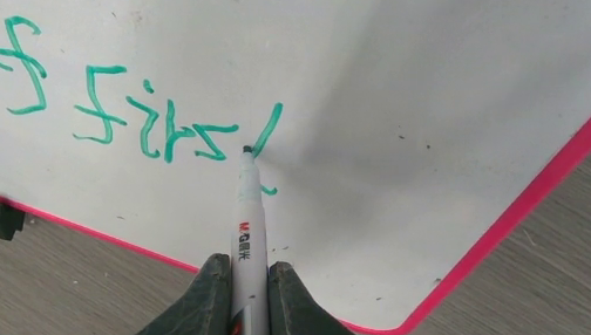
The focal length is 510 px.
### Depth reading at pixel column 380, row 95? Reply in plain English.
About 5.9 in from the camera.

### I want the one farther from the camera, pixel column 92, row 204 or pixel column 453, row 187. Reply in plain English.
Pixel column 92, row 204 is more distant.

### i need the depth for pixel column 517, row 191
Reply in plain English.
It's roughly 6.4 in from the lens.

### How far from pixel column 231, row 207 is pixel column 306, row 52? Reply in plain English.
~3.9 in

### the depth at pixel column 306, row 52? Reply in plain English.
Approximately 5.7 in.

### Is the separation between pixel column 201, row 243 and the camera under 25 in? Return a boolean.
true

